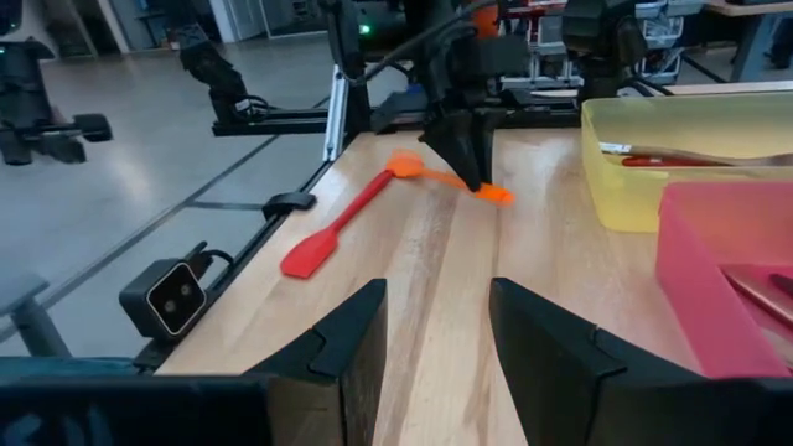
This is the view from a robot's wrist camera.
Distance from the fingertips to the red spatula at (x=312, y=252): twenty-eight centimetres.
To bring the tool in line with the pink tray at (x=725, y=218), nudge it right.
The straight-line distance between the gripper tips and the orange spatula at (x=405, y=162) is forty-two centimetres.
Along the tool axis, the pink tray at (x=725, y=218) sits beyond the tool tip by eighteen centimetres.
